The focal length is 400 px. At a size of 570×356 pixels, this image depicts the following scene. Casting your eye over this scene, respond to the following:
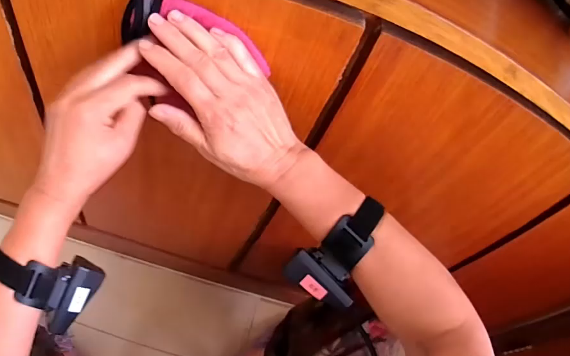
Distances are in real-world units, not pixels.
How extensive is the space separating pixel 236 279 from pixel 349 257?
0.554 metres

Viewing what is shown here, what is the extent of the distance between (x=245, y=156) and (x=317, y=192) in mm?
66

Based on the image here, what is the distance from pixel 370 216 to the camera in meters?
0.322

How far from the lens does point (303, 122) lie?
39.9 centimetres

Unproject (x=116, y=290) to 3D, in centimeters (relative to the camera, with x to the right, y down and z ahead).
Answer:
(-41.5, 28.2, 90.0)

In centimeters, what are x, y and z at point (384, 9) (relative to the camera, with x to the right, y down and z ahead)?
(8.1, -12.3, 27.0)

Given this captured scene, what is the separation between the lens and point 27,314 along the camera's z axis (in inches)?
9.45

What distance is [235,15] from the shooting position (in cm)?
30.1

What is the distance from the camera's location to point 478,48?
0.923 feet

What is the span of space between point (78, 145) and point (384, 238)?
9.75 inches

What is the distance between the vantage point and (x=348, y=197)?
333mm

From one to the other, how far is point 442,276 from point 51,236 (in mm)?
315

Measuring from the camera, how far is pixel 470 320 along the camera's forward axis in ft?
0.962

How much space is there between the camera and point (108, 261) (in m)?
0.870

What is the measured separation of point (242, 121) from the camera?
1.020ft

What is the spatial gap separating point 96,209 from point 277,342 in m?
0.424

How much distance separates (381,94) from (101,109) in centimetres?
24.2

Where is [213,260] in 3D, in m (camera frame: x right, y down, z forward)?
(-0.140, 0.164, 0.763)
